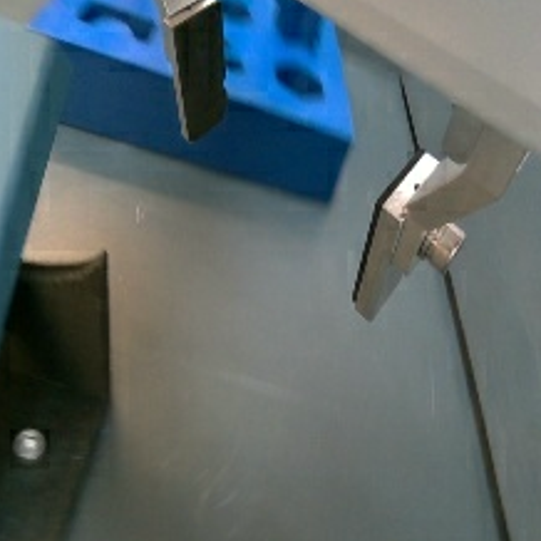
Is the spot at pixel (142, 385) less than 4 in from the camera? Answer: No.
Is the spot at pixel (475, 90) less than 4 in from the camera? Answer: Yes.
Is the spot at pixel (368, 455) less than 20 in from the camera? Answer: Yes.
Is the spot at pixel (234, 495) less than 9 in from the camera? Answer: Yes.
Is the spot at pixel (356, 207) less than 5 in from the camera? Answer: No.
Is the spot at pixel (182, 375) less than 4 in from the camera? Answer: No.
